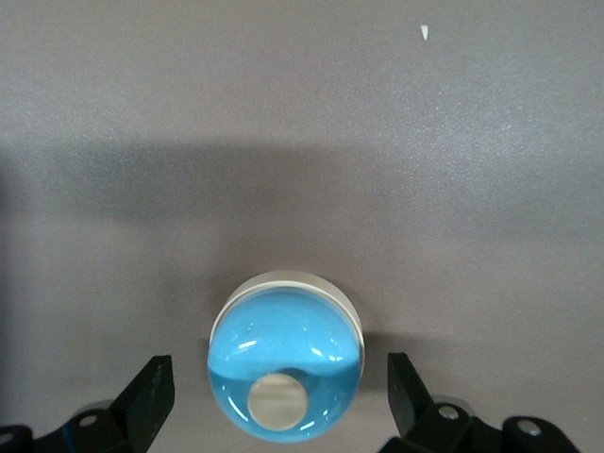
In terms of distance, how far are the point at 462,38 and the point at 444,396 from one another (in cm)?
14.6

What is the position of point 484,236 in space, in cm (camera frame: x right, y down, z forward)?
(7.2, 0.3, 14.6)

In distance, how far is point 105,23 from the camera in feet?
0.455

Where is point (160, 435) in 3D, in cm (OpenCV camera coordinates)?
(-6.7, 9.7, 17.0)

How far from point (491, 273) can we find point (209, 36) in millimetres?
145

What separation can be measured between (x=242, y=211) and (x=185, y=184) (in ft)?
0.084

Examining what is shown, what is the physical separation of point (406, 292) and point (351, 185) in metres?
0.050

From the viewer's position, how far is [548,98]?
0.445 feet

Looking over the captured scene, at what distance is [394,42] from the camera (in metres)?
0.135

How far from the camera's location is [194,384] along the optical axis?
0.164m

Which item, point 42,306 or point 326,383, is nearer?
point 326,383

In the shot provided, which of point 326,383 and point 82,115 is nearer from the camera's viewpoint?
point 326,383

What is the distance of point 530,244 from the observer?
0.477ft

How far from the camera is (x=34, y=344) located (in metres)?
0.165

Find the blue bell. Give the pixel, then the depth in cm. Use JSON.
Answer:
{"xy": [285, 362], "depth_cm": 11.9}

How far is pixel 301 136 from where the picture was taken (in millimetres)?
142

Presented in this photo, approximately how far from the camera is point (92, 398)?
168 mm
